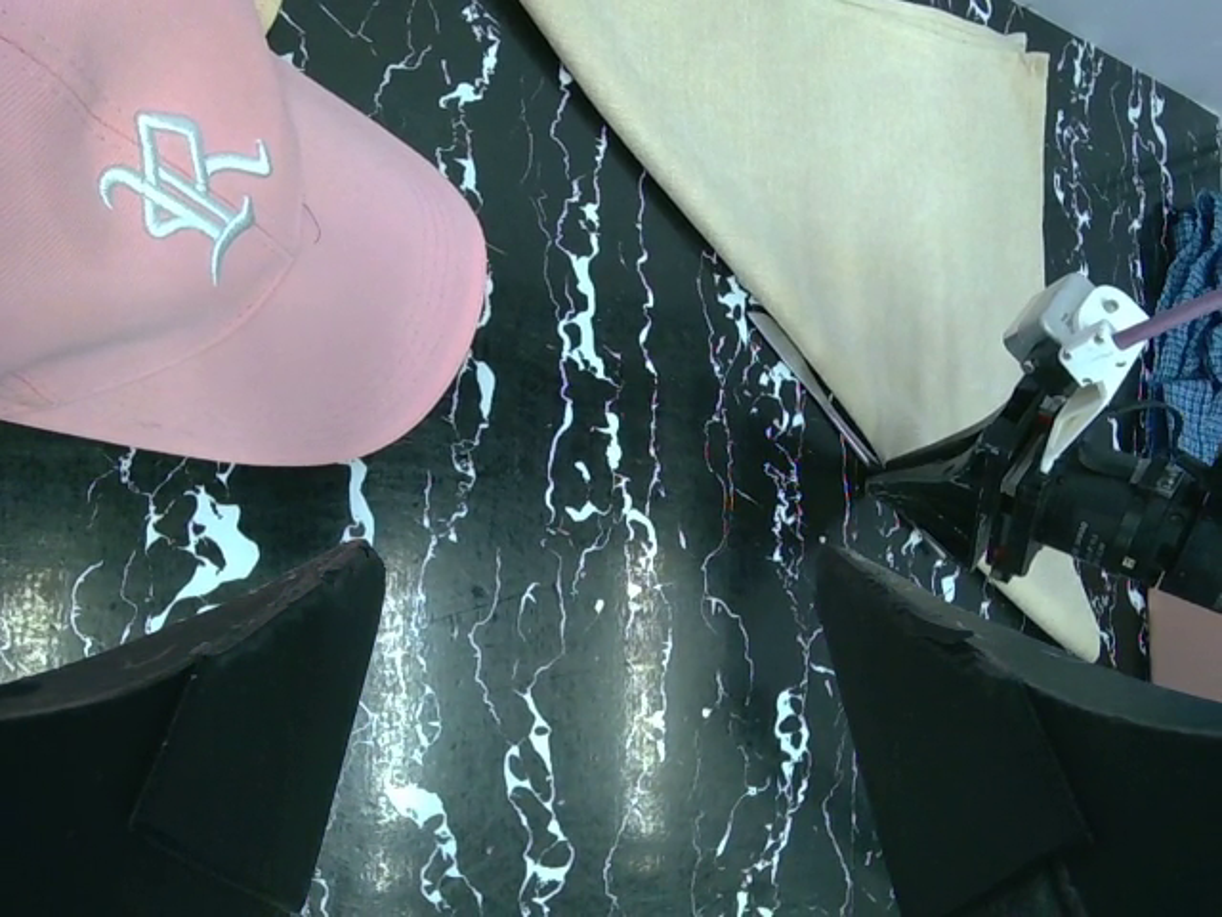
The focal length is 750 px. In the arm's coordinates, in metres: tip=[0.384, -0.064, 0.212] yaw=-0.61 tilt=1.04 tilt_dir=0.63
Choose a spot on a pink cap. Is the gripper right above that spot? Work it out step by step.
Pink cap: pixel (243, 277)
Spot straight below the gripper: (381, 542)
Gap right in the image: about -0.063 m
Gap up in the image: about 0.087 m
Image right, in the arm's axes = (cos(yaw), sin(yaw)) = (cos(-0.61), sin(-0.61)) = (0.820, -0.573)
Image up, in the arm's axes = (-sin(yaw), cos(yaw)) = (0.573, 0.820)
Move = gap right * image right + gap up * image up = -0.063 * (0.820, -0.573) + 0.087 * (0.573, 0.820) = (-0.002, 0.107) m
Target = tip + move = (0.384, -0.064) + (-0.002, 0.107) = (0.382, 0.043) m
Length of the move = sqrt((-0.002)^2 + 0.107^2) = 0.107 m
Lined up (within 0.02 m)? 0.107 >= 0.02, so no
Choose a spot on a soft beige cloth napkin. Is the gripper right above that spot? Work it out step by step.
Soft beige cloth napkin: pixel (850, 144)
Spot straight below the gripper: (381, 542)
Gap right in the image: about 0.279 m
Gap up in the image: about 0.252 m
Image right, in the arm's axes = (cos(yaw), sin(yaw)) = (cos(-0.61), sin(-0.61)) = (0.820, -0.573)
Image up, in the arm's axes = (-sin(yaw), cos(yaw)) = (0.573, 0.820)
Move = gap right * image right + gap up * image up = 0.279 * (0.820, -0.573) + 0.252 * (0.573, 0.820) = (0.373, 0.047) m
Target = tip + move = (0.384, -0.064) + (0.373, 0.047) = (0.757, -0.017) m
Length of the move = sqrt(0.373^2 + 0.047^2) = 0.376 m
Lined up (within 0.02 m)? 0.376 >= 0.02, so no
